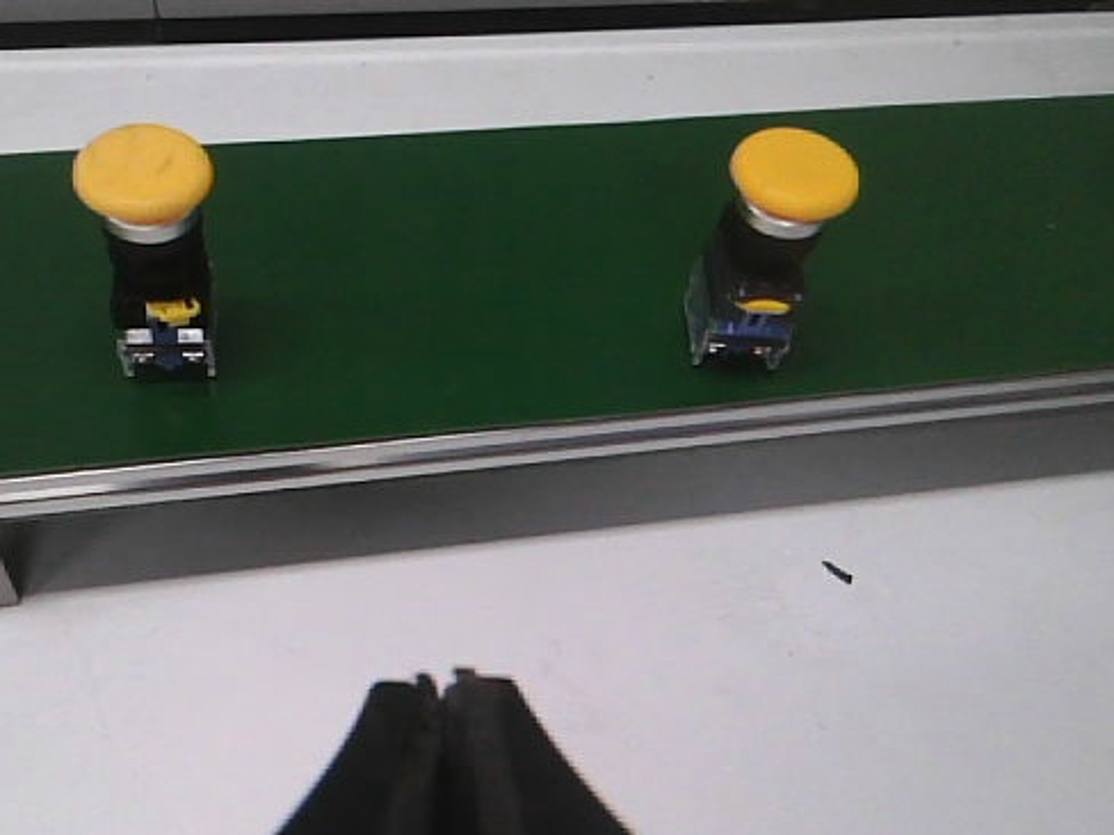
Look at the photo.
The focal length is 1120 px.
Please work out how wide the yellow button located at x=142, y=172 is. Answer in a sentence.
Side to side, the width of the yellow button located at x=142, y=172 is about 38 mm.

